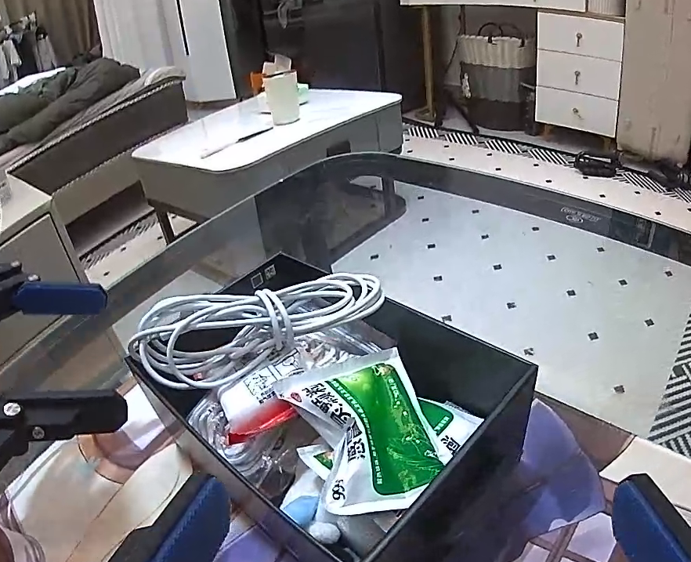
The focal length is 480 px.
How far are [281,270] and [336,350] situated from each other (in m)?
0.070

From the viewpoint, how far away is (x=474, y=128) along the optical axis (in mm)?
2042

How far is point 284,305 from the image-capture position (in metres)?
0.232

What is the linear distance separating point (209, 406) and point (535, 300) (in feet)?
3.045

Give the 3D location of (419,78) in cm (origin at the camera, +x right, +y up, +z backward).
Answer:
(33.2, 101.5, -223.1)

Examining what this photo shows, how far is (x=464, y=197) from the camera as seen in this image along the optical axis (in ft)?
1.845

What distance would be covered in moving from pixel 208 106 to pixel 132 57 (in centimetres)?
79.1

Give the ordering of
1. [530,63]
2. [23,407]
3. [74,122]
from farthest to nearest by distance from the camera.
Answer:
[530,63]
[74,122]
[23,407]

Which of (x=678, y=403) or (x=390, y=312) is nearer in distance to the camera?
(x=390, y=312)

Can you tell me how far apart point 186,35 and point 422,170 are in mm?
3166

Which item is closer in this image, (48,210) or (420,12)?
(48,210)

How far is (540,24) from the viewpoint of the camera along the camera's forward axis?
1557 millimetres

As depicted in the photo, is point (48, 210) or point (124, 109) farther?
point (124, 109)

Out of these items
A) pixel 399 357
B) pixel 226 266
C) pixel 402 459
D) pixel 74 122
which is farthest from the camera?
pixel 74 122

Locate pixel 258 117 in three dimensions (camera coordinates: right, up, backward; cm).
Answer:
(-25.4, 46.0, -129.0)

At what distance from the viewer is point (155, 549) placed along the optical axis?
0.241 ft

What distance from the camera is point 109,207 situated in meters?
1.768

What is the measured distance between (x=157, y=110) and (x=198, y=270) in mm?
1577

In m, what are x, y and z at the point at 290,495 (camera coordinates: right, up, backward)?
(-0.028, -0.098, -0.207)

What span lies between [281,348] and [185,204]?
1040 millimetres

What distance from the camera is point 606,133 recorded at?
5.287 feet

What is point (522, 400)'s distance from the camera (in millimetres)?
195

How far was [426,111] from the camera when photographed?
2261mm
